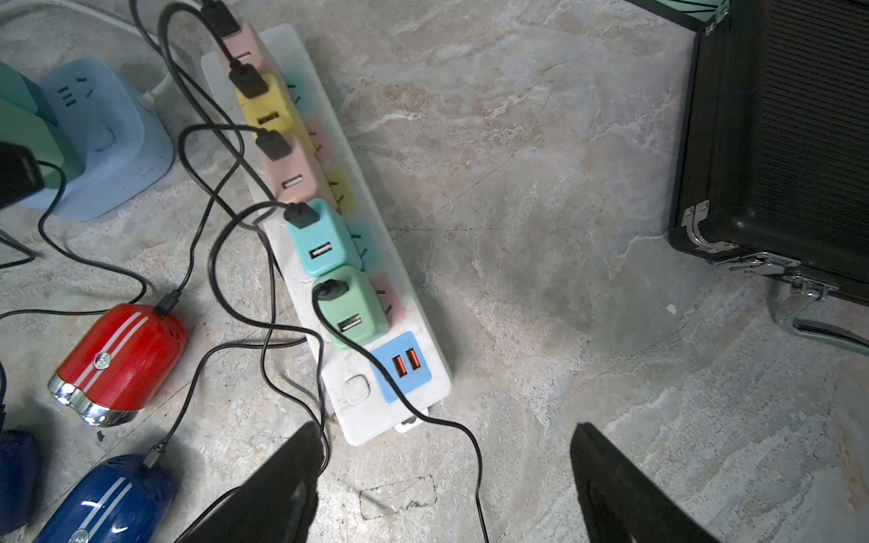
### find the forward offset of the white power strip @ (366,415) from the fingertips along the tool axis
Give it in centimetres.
7.6

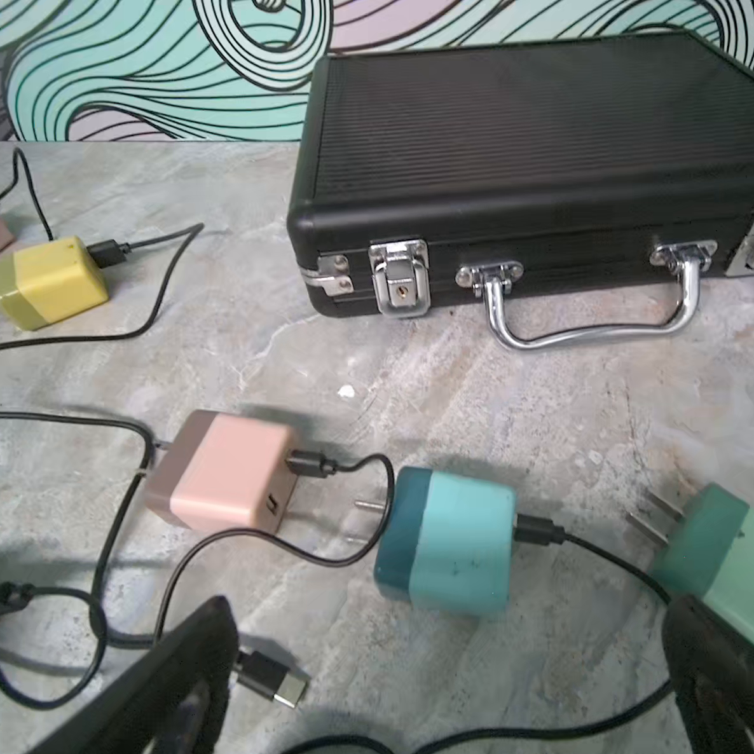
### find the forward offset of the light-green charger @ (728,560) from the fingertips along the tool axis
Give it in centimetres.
3.8

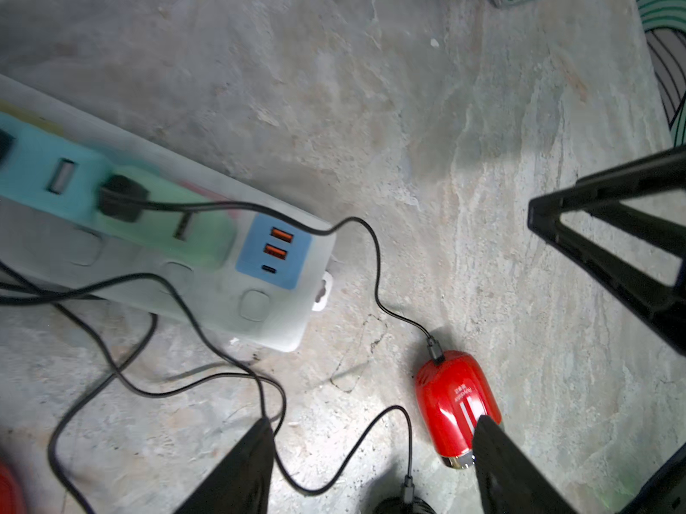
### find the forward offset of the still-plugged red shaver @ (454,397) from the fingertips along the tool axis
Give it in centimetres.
7.4

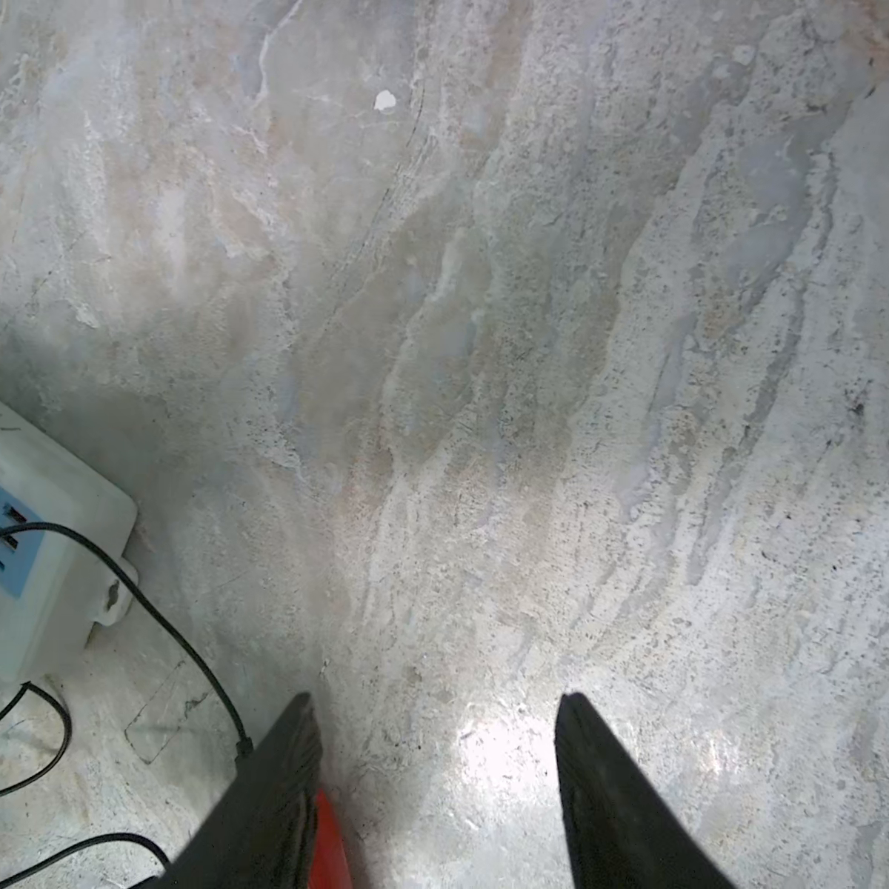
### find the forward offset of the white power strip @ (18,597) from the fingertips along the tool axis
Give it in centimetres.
9.0

